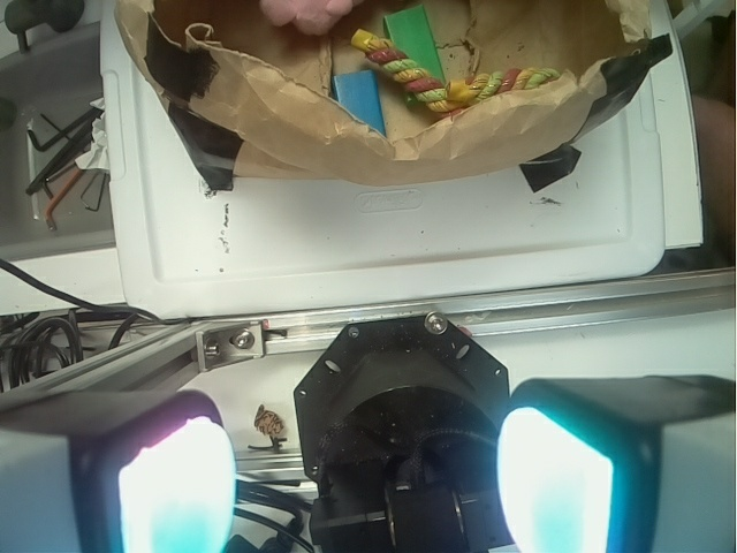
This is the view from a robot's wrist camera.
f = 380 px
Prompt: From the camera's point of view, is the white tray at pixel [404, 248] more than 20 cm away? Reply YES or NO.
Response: YES.

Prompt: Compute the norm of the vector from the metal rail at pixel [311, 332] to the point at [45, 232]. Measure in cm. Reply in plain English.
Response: approx 24.1 cm

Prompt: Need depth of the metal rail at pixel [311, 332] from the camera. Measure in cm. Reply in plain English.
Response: It's 27.3 cm away.

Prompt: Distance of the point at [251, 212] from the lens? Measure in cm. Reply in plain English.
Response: 28.0 cm.

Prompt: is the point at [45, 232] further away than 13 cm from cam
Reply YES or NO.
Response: YES.

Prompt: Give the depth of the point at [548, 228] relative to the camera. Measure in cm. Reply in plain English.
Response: Maybe 26.1 cm.

